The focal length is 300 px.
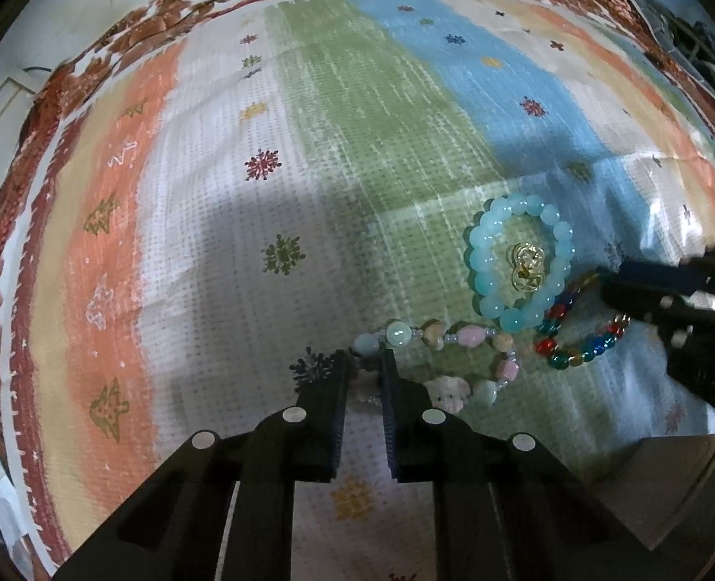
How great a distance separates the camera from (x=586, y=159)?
14.3 centimetres

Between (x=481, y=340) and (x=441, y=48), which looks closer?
(x=481, y=340)

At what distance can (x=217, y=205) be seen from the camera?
0.147 m

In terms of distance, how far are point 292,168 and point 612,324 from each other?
0.646ft

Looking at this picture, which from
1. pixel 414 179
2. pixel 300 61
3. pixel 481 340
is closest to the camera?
pixel 481 340

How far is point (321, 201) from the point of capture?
0.470 ft

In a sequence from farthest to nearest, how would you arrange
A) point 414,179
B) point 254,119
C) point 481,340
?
point 254,119 → point 414,179 → point 481,340

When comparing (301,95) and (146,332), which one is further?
(301,95)

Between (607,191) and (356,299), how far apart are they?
7.14 inches

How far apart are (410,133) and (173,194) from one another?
0.151 m

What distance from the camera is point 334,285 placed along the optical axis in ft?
0.427

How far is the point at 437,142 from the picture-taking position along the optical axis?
0.150m

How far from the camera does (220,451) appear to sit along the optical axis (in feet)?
0.214

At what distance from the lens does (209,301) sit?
13.1cm

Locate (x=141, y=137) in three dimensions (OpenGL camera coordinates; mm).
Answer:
(-189, 133, -178)

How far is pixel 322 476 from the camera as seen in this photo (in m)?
0.064

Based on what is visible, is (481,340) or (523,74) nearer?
(481,340)

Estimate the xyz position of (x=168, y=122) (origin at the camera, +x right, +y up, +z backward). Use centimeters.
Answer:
(-15.9, 14.0, -17.9)

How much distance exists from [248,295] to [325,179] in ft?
0.236

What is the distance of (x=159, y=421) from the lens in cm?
11.2

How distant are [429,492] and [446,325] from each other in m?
0.074

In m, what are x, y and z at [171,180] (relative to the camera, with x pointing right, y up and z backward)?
(-0.123, 0.072, -0.156)

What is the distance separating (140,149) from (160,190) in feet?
0.239
